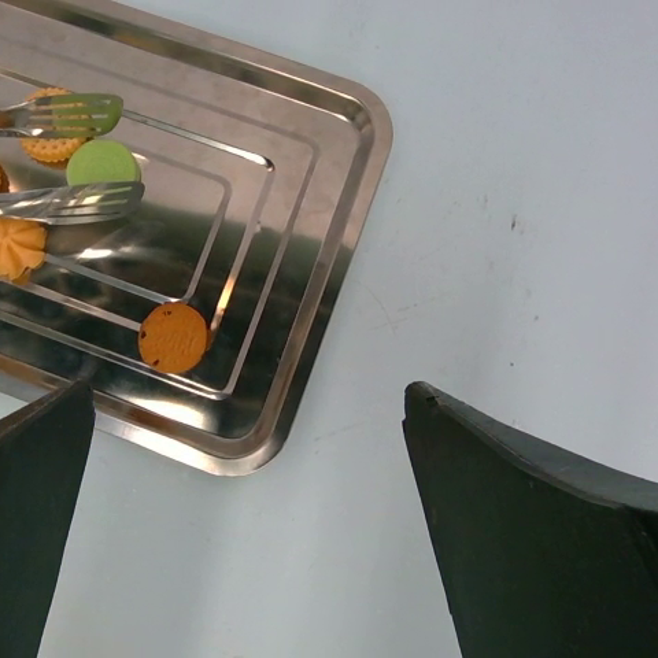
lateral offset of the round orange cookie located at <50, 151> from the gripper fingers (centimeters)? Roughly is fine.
Something like 12 centimeters left.
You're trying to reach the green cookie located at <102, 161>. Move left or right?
Left for the green cookie located at <102, 161>.
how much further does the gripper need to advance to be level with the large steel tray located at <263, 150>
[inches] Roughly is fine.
9 inches or so.
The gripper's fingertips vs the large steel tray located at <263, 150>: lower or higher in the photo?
The gripper's fingertips are lower in the photo.
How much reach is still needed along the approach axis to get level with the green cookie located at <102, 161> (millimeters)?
214 millimeters in the pointing direction.
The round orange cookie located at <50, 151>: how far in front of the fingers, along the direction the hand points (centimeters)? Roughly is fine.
That'd be 22 centimeters.
